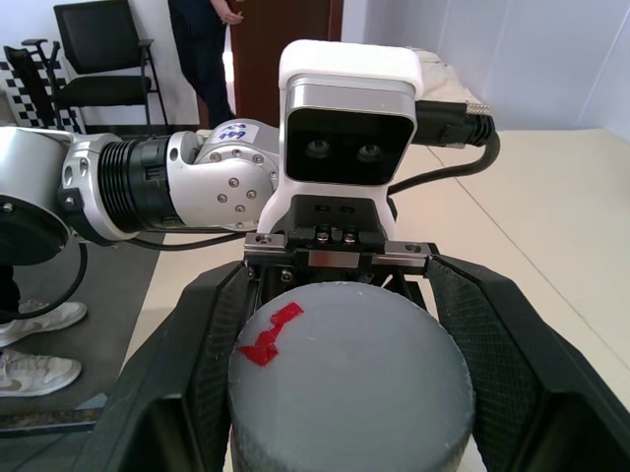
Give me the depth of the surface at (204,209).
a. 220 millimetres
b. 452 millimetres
a.
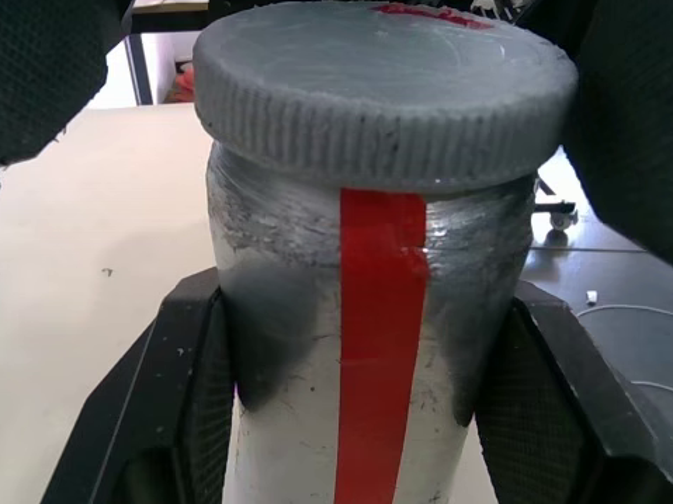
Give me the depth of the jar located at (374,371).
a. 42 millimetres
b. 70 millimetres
b.
